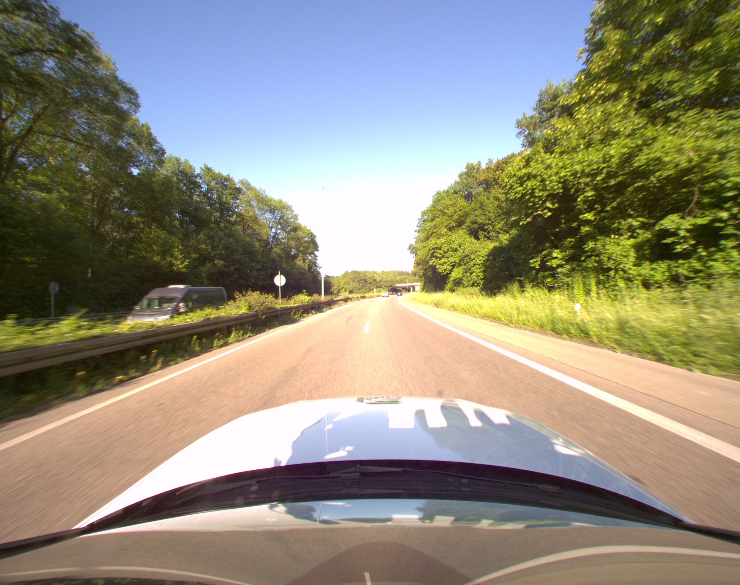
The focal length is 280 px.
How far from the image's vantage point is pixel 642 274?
1079 centimetres

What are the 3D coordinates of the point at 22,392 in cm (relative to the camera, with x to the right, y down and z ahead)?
(-501, 142, 393)

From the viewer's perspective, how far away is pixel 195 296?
1463cm

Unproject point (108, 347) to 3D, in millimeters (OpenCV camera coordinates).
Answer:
(-4927, 1040, 5122)

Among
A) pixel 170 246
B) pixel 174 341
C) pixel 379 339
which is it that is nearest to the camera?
pixel 174 341

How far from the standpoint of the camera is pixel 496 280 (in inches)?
925

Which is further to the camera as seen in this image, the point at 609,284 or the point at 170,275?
the point at 170,275

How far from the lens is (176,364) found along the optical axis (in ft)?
20.0

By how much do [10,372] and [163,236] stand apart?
33.4 m

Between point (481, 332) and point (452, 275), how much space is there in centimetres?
2671

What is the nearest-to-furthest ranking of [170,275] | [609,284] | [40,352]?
1. [40,352]
2. [609,284]
3. [170,275]

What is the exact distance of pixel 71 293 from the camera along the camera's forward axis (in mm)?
20926

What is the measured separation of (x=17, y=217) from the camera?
53.7 feet

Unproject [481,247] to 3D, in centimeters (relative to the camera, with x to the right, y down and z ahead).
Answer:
(1055, -427, 2758)

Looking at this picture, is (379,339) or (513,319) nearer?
(379,339)

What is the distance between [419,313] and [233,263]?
110 ft

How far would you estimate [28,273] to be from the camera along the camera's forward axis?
690 inches

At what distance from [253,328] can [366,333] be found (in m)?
4.48

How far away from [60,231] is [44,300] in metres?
4.84

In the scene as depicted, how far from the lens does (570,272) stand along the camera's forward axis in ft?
48.0

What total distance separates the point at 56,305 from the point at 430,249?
34.9 meters

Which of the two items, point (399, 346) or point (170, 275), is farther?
point (170, 275)

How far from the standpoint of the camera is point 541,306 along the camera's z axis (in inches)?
500
